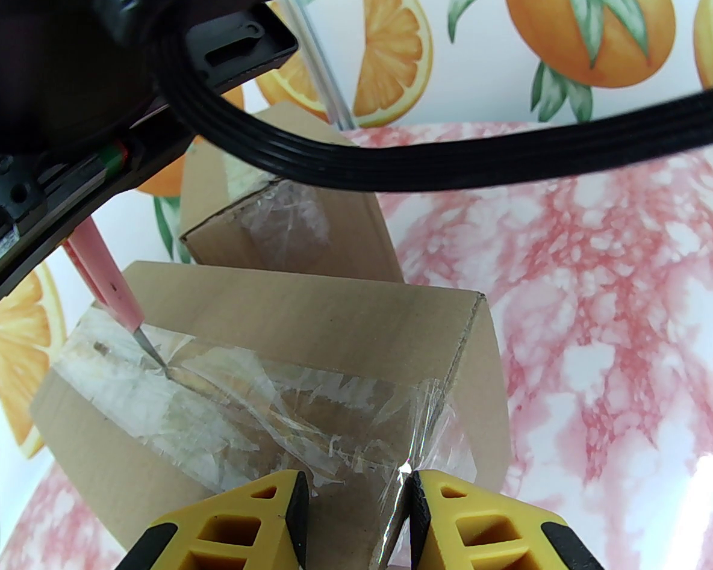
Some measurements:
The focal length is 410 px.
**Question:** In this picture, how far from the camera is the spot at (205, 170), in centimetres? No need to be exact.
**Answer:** 32 centimetres

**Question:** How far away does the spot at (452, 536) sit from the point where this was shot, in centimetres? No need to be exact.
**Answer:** 6 centimetres

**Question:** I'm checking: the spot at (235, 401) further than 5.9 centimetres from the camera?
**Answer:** Yes

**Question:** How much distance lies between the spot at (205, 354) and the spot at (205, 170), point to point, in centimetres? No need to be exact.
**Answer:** 22 centimetres

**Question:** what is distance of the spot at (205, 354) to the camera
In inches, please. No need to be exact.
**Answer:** 6 inches

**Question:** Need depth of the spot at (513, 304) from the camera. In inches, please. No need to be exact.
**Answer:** 13 inches

